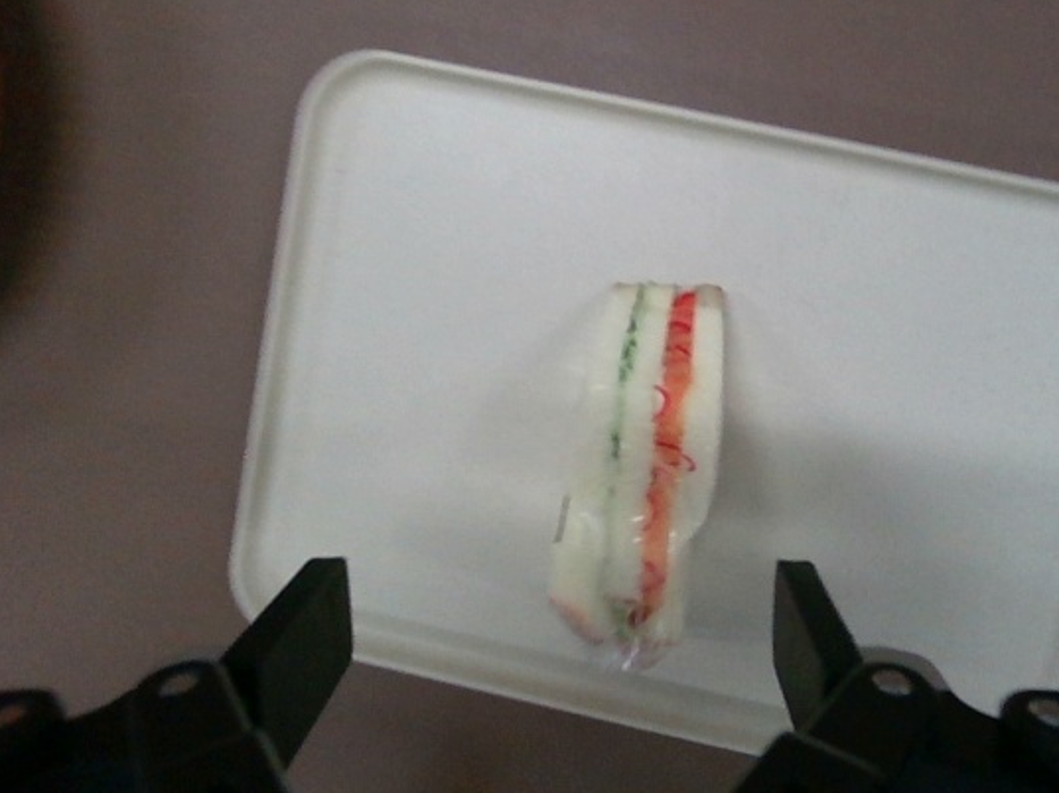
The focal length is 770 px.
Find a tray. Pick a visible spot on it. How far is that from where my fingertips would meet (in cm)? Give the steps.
Where the fingertips would meet: at (567, 575), depth ≈ 16.3 cm
Tray: at (914, 318), depth ≈ 32.3 cm
Forward = object depth − fingertip depth = 32.3 − 16.3 = 16.0 cm
Right of the fingertips ≈ 13.4 cm
Down from the fingertips ≈ -5.7 cm
Straight-line distance = √(forward² + right² + down²) = √(16.0² + 13.4² + (-5.7)²) = 21.6 cm
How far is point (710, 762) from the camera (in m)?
0.349
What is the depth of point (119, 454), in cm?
35.6
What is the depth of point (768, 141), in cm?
32.1
